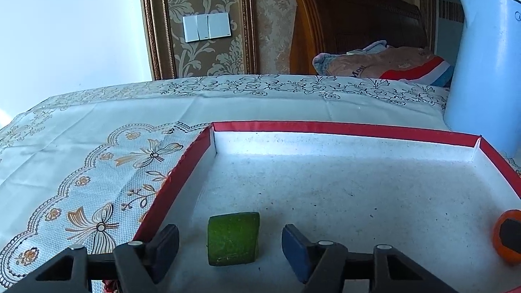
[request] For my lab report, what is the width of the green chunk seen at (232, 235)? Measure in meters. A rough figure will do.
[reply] 0.03 meters.
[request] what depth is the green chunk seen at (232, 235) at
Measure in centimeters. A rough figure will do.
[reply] 15 centimeters.
